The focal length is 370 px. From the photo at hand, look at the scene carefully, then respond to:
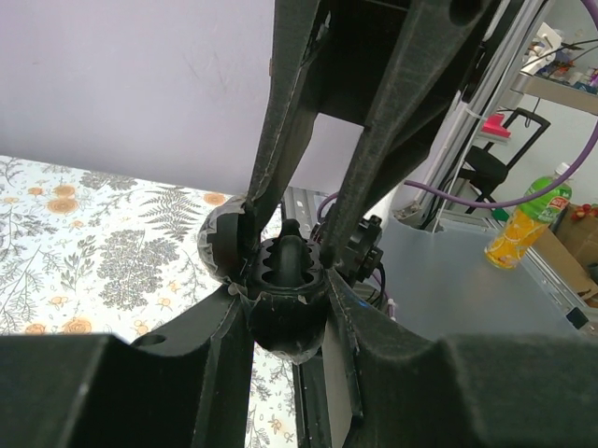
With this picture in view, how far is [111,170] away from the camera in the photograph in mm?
690

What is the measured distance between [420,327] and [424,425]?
0.551 metres

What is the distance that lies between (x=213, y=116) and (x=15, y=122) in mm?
341

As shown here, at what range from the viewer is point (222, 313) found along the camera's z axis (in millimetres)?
93

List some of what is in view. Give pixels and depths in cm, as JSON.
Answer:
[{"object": "lid", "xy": [221, 244], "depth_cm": 9.8}]

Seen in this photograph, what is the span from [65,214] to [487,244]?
2.618 feet

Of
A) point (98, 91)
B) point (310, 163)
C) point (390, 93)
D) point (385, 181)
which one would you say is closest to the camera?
point (390, 93)

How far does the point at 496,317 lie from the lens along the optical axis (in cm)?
59.5

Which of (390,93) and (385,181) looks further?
(385,181)

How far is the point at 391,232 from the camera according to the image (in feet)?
2.394

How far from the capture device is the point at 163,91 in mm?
614

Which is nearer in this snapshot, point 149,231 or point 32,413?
point 32,413

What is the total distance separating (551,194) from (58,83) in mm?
845

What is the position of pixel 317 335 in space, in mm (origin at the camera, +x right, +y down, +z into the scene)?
(5, 23, 78)

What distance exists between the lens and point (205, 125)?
2.142 feet

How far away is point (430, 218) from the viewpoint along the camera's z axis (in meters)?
0.771

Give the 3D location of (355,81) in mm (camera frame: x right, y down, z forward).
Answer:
(27, -61, 153)

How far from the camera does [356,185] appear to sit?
10.8cm
